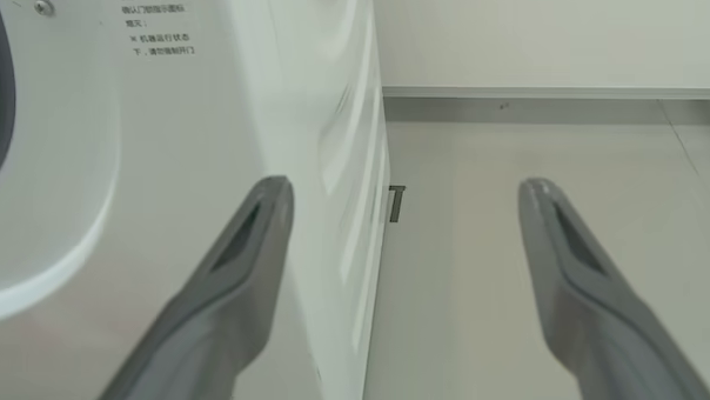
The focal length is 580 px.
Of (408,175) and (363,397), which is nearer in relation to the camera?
(363,397)

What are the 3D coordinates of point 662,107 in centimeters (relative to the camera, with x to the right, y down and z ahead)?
(51.8, -15.4, 93.7)

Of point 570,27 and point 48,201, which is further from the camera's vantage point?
point 570,27

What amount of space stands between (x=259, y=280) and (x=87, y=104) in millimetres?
253

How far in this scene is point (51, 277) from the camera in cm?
37.6

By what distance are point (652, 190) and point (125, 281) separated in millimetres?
694

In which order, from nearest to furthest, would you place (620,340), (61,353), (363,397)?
1. (620,340)
2. (61,353)
3. (363,397)

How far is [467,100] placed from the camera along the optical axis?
1.011m

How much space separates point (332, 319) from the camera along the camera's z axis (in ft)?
1.440

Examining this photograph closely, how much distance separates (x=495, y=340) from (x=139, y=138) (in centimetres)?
45.5

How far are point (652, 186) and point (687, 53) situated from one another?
20.4cm

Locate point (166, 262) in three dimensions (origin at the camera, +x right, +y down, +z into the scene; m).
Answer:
(-0.109, 0.036, 0.345)

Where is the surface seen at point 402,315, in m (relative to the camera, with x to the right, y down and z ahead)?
(0.054, 0.128, 0.658)

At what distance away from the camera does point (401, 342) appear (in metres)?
0.630

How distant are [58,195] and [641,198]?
0.706 metres

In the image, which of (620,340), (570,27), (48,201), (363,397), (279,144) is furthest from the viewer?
(570,27)

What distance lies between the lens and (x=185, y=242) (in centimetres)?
33.3

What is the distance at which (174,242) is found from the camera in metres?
0.334

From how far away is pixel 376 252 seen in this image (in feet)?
2.215

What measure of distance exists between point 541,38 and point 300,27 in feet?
1.918

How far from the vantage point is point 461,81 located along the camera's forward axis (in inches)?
34.99

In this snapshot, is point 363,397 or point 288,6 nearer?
point 288,6

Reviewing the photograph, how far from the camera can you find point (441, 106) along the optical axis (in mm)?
1001
